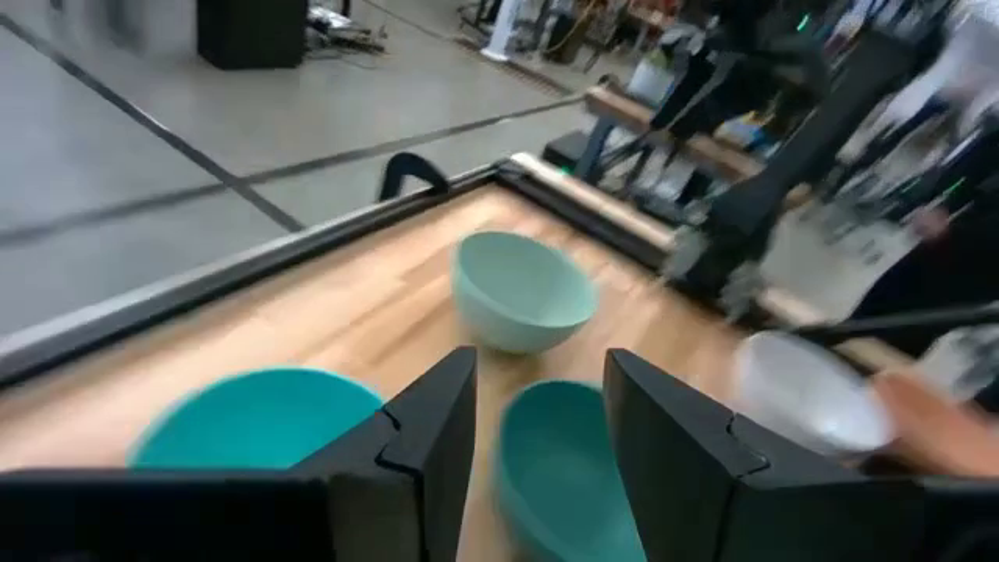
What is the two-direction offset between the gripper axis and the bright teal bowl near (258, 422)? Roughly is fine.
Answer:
Left 0.16 m and down 0.13 m.
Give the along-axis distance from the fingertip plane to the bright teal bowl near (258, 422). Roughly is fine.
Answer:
~0.17 m.
